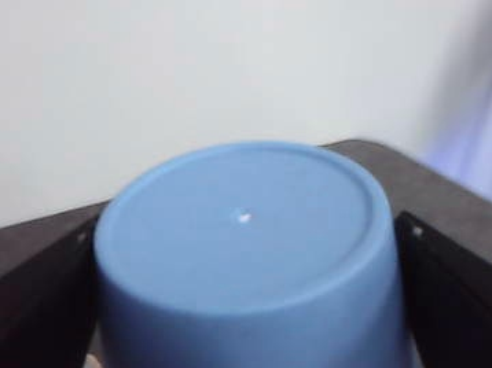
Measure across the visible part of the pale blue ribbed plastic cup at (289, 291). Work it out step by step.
Physical size ≈ 5.3 cm
Endpoints: (101, 304), (400, 284)
Apparent size = sqrt((400 - 101)^2 + (304 - 284)^2) = 300 px
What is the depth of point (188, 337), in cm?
9.7
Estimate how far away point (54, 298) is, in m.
0.103
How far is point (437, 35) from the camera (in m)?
0.970
